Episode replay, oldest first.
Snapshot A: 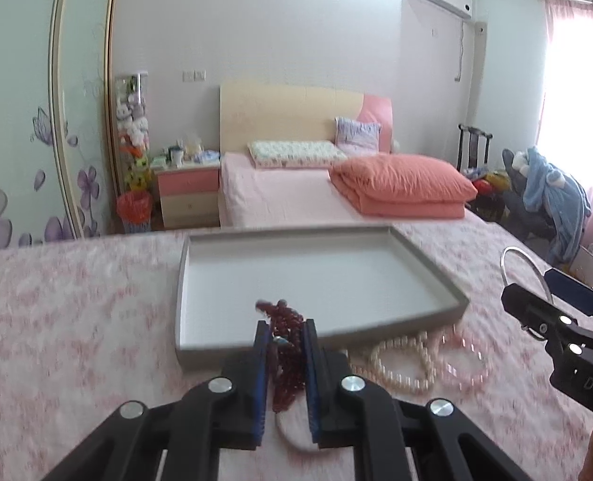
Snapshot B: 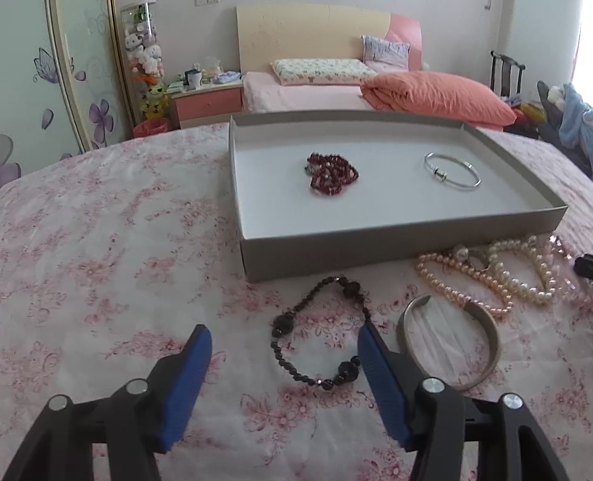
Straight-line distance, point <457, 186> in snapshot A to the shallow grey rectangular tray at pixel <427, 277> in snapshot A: 1.22 m.
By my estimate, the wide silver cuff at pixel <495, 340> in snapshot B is 0.14 m from the camera.
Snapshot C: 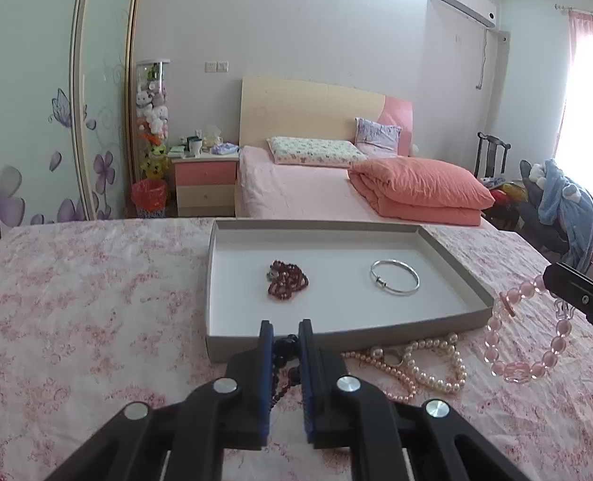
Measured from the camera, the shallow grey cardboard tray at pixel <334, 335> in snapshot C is 0.23 m away.
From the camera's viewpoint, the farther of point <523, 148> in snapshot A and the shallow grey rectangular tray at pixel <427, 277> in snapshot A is point <523, 148> in snapshot A.
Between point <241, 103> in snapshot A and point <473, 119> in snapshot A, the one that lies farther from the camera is point <473, 119> in snapshot A.
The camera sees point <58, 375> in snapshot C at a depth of 0.17 m.
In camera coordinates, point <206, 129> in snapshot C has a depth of 2.07 m.
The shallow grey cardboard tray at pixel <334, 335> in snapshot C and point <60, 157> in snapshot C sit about 1.45 m from each other.
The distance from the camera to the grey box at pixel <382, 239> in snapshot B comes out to 0.17 m.
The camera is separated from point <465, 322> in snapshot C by 0.27 m.
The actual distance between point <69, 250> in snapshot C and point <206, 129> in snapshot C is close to 1.98 m.
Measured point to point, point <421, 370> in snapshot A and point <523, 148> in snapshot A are 2.89 m apart.
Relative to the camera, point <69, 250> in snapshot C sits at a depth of 0.33 m.
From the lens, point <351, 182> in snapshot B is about 0.26 m away.
